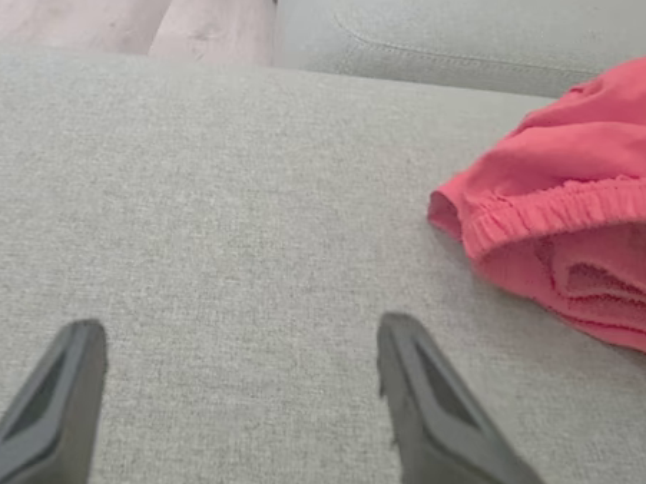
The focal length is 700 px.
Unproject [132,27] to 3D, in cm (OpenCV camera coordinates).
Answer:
(-44.4, -50.0, 161.4)

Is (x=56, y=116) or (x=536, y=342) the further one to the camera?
(x=56, y=116)

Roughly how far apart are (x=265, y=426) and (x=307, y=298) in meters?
0.063

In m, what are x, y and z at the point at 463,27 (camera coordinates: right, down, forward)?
(0.137, -0.213, 0.729)

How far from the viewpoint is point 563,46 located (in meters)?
0.733

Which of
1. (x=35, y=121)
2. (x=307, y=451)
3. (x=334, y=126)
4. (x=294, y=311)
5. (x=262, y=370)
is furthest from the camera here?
(x=334, y=126)

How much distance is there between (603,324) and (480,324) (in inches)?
1.81

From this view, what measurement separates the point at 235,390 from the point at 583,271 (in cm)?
13.9

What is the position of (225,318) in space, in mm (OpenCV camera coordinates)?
(-36, 28, 255)

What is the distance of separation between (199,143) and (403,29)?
419mm

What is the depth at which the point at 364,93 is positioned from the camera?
46.1 centimetres

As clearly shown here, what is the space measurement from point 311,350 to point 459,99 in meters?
0.276

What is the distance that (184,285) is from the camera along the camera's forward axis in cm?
26.6

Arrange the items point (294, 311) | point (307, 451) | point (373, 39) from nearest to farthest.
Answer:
point (307, 451), point (294, 311), point (373, 39)

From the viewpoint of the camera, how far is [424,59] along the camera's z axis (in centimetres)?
70.4

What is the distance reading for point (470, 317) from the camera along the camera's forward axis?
10.93 inches

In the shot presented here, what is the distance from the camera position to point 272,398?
0.231 m

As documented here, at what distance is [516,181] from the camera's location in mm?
273

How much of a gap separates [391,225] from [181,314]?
0.111 meters

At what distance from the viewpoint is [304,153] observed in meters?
0.367

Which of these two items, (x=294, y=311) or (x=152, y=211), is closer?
(x=294, y=311)

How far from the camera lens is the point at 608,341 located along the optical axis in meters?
0.274

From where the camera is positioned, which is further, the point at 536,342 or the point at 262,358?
the point at 536,342
